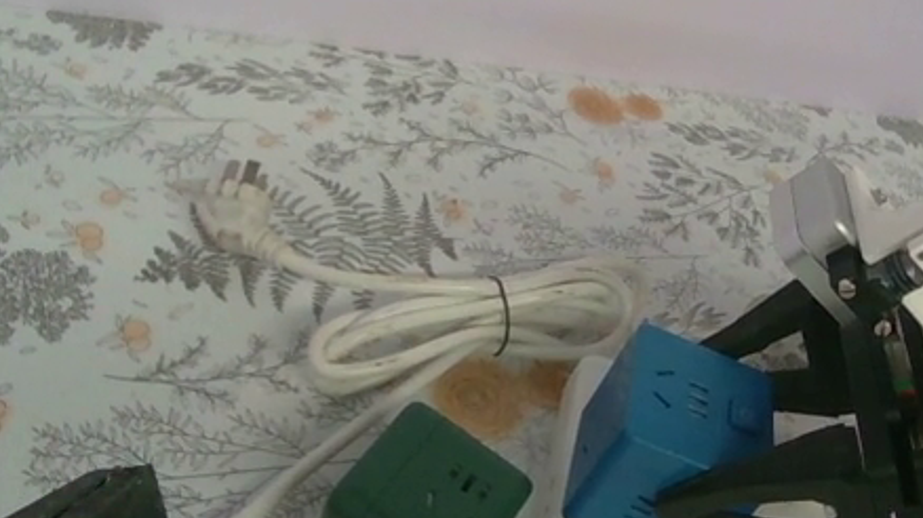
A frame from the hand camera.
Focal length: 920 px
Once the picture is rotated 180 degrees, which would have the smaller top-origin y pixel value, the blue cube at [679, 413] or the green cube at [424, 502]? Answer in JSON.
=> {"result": "the green cube"}
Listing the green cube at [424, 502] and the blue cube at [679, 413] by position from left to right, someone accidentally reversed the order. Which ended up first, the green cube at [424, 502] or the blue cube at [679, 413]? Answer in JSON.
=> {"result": "the blue cube"}
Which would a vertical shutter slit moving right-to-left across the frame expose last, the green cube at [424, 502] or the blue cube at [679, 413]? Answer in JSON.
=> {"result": "the green cube"}
